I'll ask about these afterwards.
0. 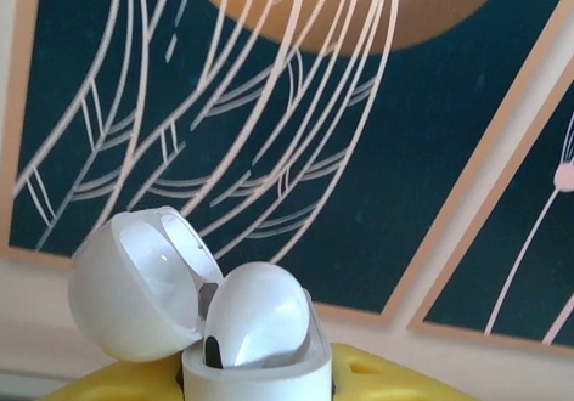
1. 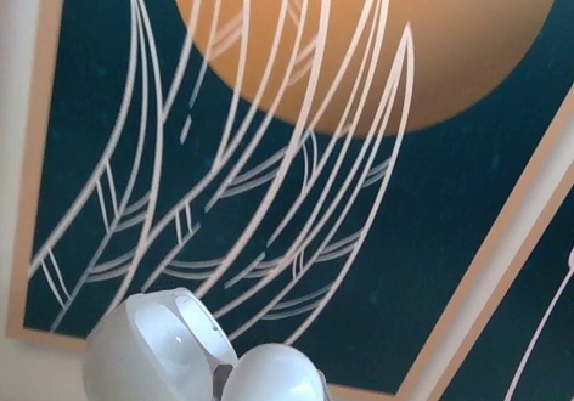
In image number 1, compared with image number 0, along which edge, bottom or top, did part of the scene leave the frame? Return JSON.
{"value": "bottom"}
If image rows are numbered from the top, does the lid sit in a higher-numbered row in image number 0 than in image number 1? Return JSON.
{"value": "no"}
